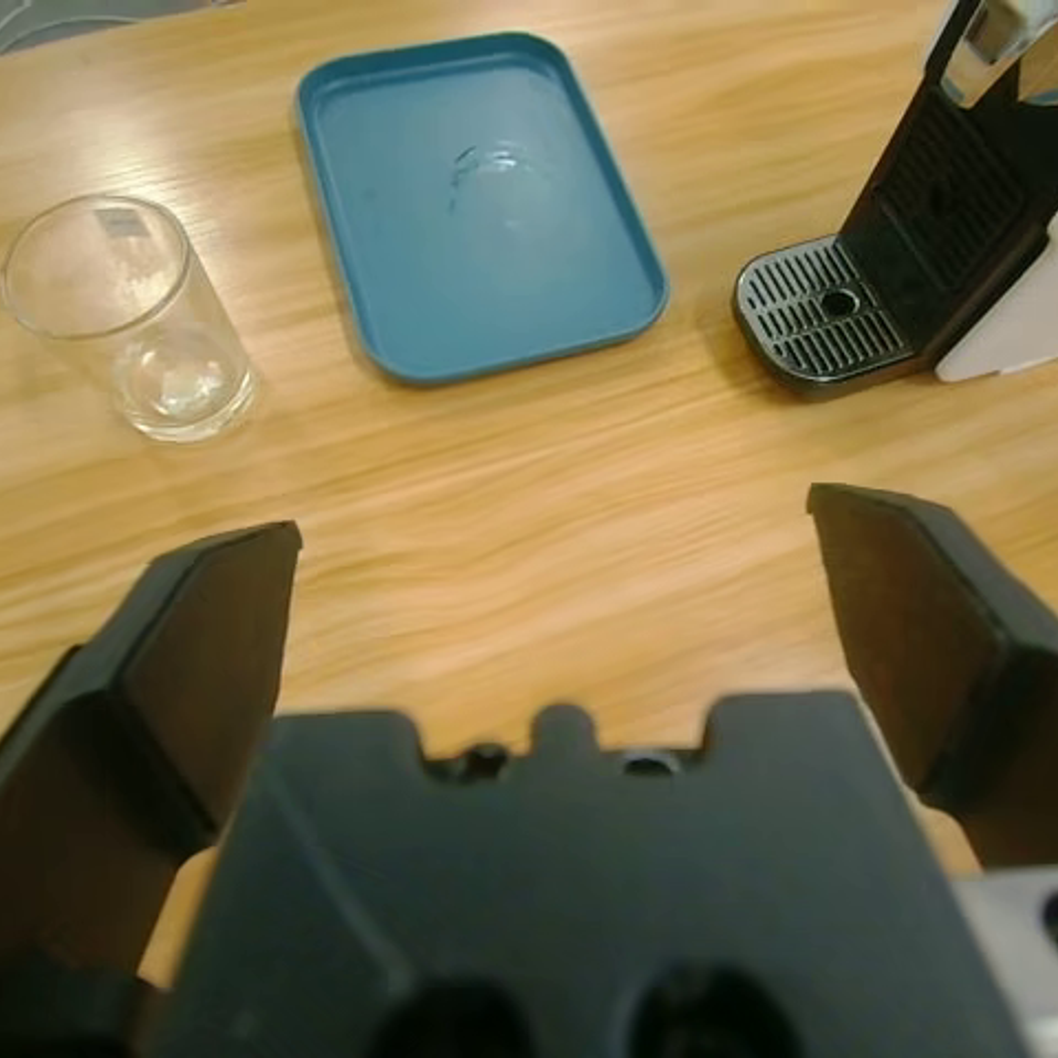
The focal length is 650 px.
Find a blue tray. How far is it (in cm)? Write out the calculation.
Location: (492, 243)
Opposite edges: (334, 240), (612, 162)
Size in pixels = sqrt((612 - 334)^2 + (240 - 162)^2) = 289 px
Real size: about 17.0 cm
Depth = focal length * real size / size in pixels = 650 * 17.0 / 289 = 38.2 cm
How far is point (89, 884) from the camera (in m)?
0.071
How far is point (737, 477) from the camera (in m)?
0.333
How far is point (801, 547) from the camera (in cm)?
32.2
